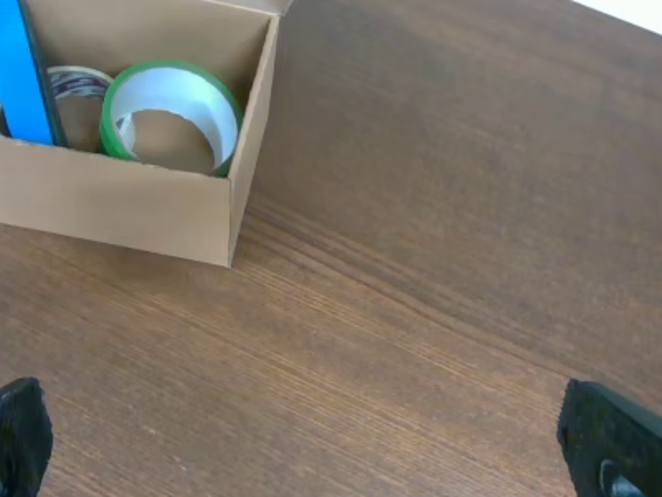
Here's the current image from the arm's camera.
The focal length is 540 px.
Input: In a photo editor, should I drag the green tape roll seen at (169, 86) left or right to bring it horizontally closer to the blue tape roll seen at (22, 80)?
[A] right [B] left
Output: [B]
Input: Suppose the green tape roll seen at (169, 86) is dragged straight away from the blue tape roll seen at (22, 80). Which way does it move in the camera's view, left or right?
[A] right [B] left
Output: [A]
